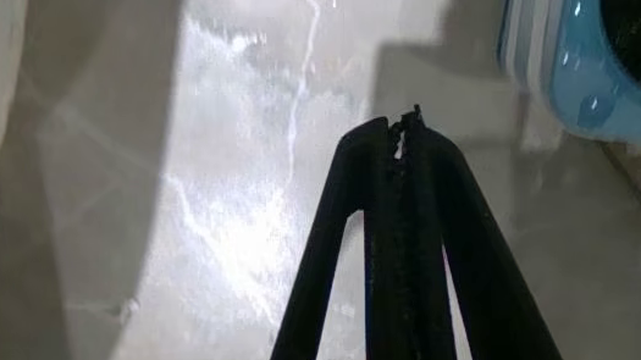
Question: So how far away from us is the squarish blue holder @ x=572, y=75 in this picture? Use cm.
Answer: Looking through the camera, the squarish blue holder @ x=572, y=75 is about 24.1cm away.

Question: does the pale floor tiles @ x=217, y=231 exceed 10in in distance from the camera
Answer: Yes.

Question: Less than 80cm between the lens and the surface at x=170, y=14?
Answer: Yes.

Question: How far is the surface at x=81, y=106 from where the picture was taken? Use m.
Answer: The surface at x=81, y=106 appears at a camera distance of 0.421m.

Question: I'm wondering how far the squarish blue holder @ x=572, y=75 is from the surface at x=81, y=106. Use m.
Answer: The distance of the surface at x=81, y=106 from the squarish blue holder @ x=572, y=75 is about 0.275m.

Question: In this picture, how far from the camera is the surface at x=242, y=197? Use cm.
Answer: The surface at x=242, y=197 is at a depth of 43.7cm.

